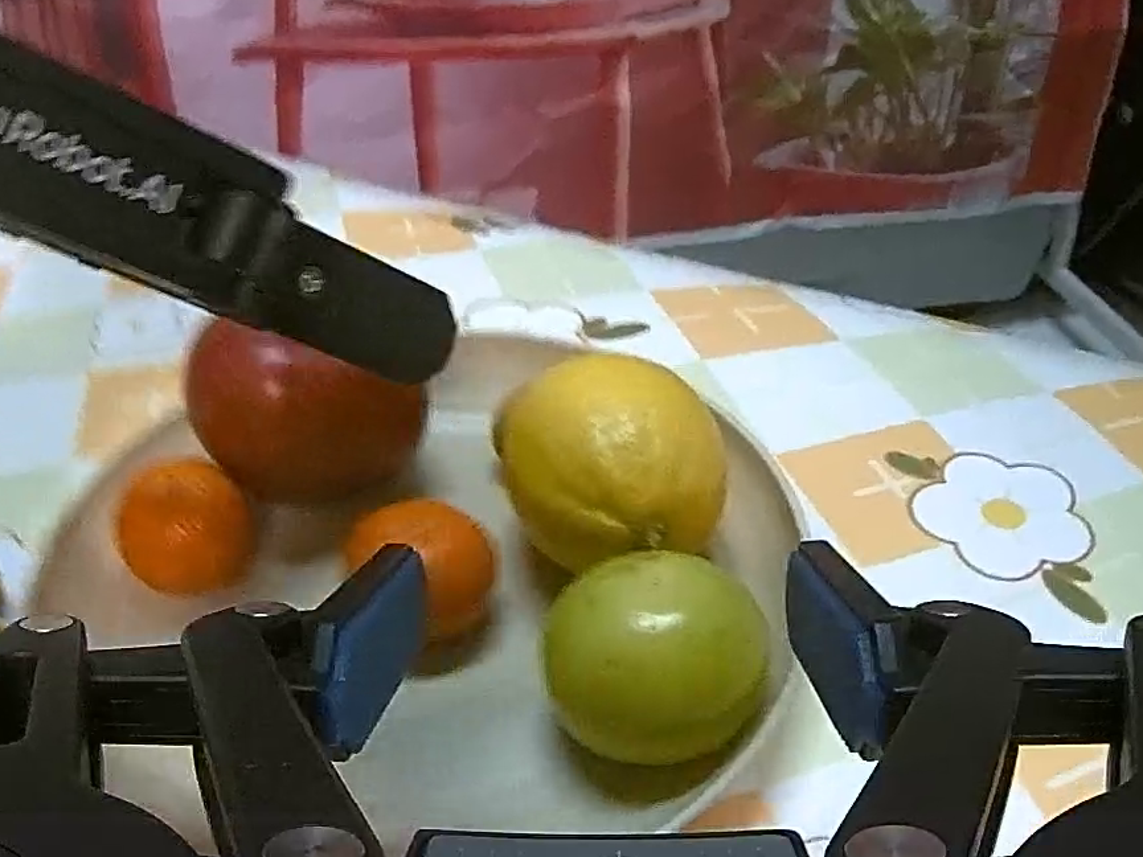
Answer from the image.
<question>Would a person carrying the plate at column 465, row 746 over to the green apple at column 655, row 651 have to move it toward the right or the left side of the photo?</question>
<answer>right</answer>
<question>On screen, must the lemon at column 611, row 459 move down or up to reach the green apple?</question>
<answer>down</answer>
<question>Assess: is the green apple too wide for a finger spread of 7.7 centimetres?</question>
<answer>No</answer>
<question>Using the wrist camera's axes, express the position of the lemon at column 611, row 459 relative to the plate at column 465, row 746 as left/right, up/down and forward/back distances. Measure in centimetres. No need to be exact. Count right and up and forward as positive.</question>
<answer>[3, 6, 1]</answer>
